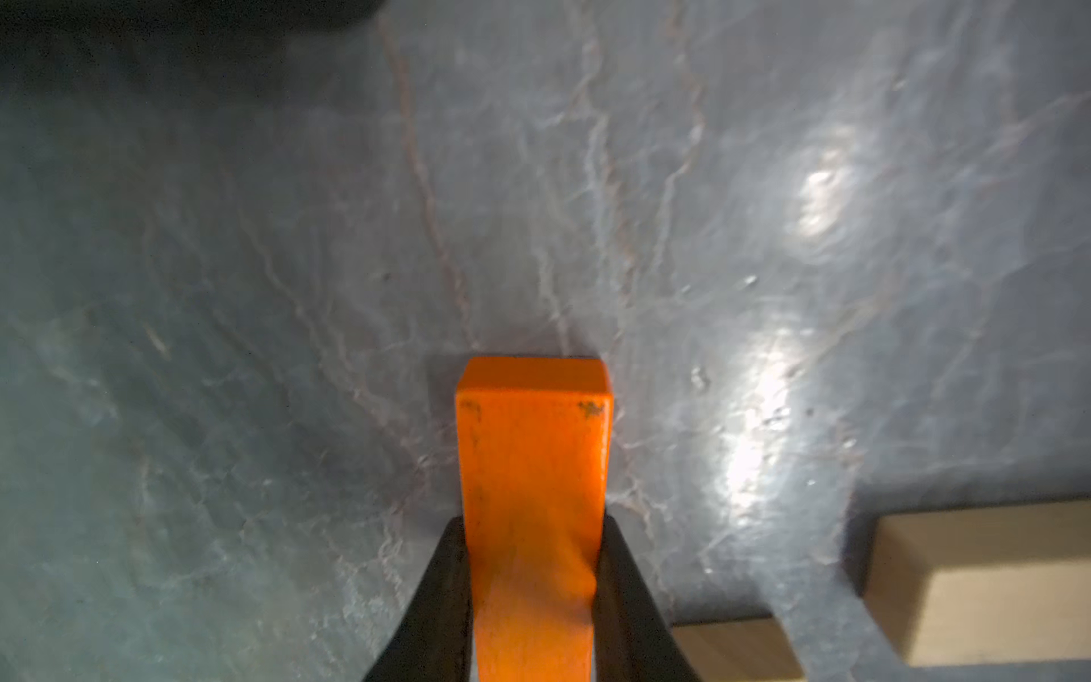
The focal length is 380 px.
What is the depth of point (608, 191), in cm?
7.0
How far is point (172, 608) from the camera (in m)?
0.12
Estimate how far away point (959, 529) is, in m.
0.09
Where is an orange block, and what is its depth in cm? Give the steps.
Pixel: (532, 406)
Endpoints: (465, 519), (603, 519)
Size in the image = 603 − 465 = 138 px
True size ≈ 2.8 cm
Depth = focal length × true size / size in the image = 380 × 2.8 / 138 = 7.7 cm
